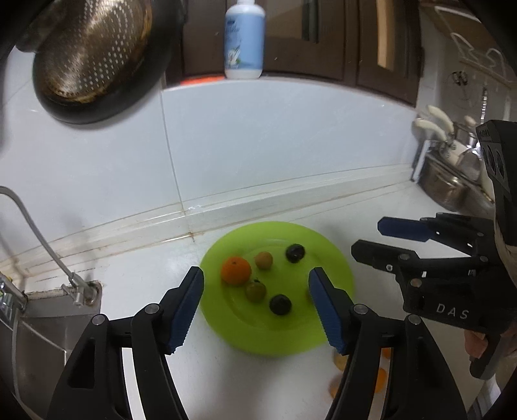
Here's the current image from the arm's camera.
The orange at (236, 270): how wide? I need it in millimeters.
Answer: It's about 40 millimeters across.
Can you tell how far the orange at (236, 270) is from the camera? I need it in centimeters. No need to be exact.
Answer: Depth: 25 centimeters.
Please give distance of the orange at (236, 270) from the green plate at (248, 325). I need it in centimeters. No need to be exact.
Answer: I get 7 centimeters.
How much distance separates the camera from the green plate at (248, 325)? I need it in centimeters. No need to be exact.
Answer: Depth: 21 centimeters.
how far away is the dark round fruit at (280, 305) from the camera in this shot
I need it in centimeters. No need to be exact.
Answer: Depth: 22 centimeters.
